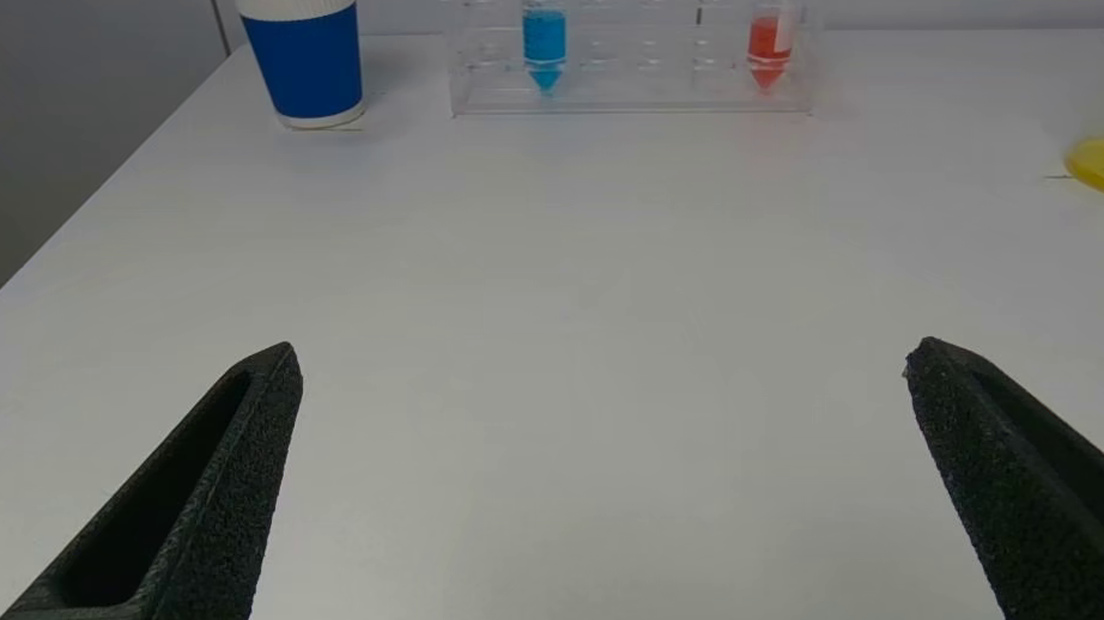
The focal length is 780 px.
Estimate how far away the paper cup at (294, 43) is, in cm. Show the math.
True size ≈ 6.3 cm
Edge pixels: (252, 46), (358, 40)
Apparent size = √((358 − 252)² + (46 − 40)²) = 106 px
Depth = focal length × true size / apparent size = 780 × 6.3 / 106 = 46.4 cm
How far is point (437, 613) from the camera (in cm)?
23.6
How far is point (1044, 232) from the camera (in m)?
0.389
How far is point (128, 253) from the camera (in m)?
0.395
